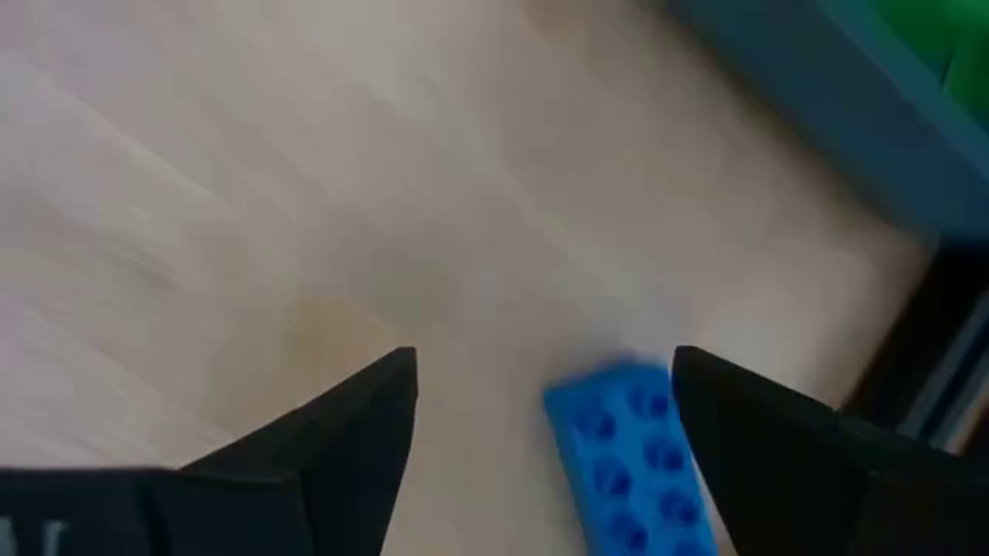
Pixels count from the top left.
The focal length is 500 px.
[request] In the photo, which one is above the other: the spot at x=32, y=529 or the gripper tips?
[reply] the gripper tips
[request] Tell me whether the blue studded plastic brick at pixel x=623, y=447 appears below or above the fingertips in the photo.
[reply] below
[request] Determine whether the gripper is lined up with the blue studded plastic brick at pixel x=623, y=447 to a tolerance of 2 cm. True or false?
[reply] false
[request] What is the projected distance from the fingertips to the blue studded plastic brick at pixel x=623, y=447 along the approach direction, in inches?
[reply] 0.4 in
